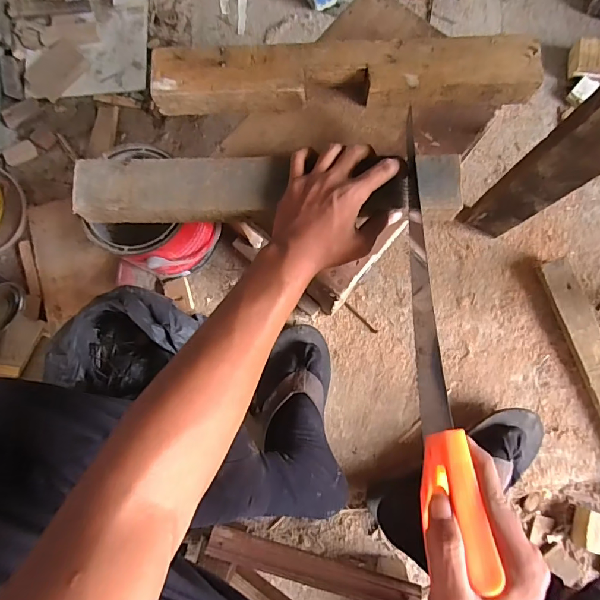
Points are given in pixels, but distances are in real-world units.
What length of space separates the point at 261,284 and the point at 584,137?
0.332m

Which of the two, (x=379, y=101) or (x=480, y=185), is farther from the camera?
(x=480, y=185)

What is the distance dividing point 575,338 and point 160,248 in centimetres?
61.8

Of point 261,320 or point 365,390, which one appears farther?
point 365,390

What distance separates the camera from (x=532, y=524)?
638 millimetres

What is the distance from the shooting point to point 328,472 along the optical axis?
1.802ft

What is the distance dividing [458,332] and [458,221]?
18.3 centimetres

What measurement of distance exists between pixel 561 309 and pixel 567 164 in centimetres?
28.1

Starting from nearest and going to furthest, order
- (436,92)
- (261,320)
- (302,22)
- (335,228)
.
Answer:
(261,320) < (335,228) < (436,92) < (302,22)

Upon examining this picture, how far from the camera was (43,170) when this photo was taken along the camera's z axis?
0.727 meters

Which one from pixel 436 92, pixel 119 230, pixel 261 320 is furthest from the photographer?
pixel 119 230

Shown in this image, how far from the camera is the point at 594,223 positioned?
67.4cm

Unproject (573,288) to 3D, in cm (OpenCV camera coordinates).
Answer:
(41.5, -1.8, 63.2)

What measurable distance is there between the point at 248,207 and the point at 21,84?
60.0cm

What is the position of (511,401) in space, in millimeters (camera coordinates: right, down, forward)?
(324, 155, 640)

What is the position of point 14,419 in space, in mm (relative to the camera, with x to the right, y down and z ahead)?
(-220, 92, 322)

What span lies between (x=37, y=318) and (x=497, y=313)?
2.419 ft

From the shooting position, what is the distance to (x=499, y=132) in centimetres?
70.1

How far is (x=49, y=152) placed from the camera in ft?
2.383

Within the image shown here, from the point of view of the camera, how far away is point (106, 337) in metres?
0.653

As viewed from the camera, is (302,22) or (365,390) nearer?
(365,390)

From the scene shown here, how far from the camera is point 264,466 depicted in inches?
19.39

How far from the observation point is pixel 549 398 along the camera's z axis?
0.637m
